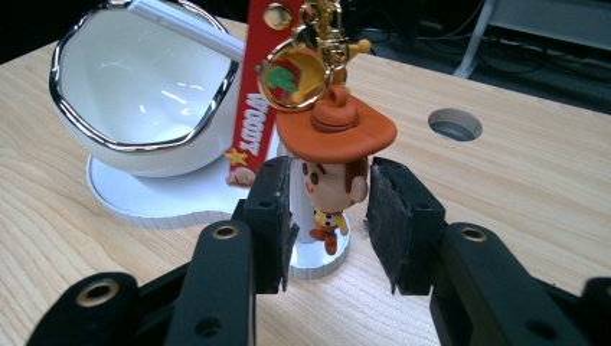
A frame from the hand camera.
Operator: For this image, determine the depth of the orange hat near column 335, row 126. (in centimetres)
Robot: About 8.3 centimetres
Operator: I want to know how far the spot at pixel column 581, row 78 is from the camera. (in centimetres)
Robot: About 145.3 centimetres
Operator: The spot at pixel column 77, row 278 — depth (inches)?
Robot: About 8.3 inches
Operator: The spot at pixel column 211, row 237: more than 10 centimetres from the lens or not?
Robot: No
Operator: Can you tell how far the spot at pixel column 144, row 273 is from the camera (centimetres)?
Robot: About 21.2 centimetres
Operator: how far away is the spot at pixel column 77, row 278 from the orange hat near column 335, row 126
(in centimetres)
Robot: About 22.3 centimetres
